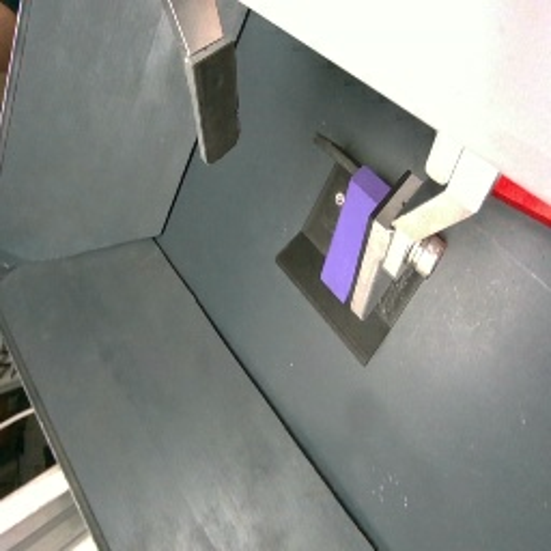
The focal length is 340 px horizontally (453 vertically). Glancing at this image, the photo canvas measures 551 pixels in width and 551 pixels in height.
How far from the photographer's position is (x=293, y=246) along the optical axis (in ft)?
1.167

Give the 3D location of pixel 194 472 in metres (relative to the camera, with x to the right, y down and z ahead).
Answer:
(-0.083, 0.165, 0.372)

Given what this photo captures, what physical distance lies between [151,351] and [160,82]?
247mm

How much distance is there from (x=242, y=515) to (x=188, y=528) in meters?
0.057

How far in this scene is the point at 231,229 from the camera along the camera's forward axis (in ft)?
1.380

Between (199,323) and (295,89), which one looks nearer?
(295,89)

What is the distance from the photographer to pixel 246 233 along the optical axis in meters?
0.410

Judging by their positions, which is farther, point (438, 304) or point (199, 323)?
point (199, 323)

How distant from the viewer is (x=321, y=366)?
0.372 m

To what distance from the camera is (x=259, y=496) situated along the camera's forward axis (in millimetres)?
363

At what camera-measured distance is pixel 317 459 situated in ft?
1.254

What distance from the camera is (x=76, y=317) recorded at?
442 mm

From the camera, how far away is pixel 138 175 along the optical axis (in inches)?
17.32

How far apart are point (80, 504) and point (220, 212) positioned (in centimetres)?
29.6

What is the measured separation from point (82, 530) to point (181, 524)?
0.143 m

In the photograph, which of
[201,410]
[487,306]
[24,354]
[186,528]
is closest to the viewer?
[487,306]

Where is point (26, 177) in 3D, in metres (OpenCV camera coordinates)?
(-0.313, -0.095, 0.429)

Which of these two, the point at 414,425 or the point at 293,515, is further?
the point at 293,515

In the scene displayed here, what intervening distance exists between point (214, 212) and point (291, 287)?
129mm

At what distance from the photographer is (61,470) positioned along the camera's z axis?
38.0 cm

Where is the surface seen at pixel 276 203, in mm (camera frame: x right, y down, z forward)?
(8, -62, 386)

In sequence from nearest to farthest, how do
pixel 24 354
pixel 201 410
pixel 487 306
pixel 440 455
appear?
1. pixel 487 306
2. pixel 440 455
3. pixel 201 410
4. pixel 24 354

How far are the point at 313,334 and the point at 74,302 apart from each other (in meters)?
0.321
